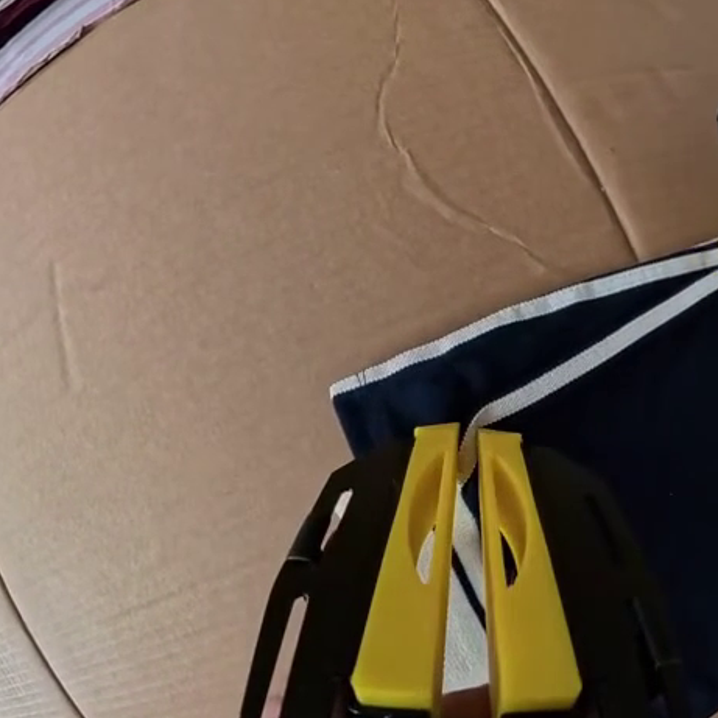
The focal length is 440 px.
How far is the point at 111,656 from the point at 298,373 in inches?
11.29

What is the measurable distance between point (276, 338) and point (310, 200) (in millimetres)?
94

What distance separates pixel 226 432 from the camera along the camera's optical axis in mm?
283

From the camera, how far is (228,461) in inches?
11.09

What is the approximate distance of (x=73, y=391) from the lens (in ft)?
1.00

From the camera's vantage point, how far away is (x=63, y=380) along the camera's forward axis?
307 mm

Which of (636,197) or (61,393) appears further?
(61,393)

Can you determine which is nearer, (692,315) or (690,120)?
(692,315)

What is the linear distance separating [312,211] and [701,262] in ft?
0.82

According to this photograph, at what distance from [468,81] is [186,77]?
22.0cm

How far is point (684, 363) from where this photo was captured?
213 mm

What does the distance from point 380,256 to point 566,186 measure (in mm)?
135

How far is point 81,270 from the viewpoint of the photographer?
12.26 inches

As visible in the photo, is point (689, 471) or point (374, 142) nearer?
point (689, 471)

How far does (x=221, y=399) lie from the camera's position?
0.29 m

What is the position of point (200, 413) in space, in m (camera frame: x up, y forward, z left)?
(-0.033, 0.287, 0.107)

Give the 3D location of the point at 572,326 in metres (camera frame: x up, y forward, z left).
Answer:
(0.021, 0.225, -0.117)

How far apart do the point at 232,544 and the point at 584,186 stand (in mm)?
341

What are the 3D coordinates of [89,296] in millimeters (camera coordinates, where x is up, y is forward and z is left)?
(53, 308, 205)

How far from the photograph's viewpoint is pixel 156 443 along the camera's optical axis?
0.29 metres

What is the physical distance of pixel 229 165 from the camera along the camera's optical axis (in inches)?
11.79
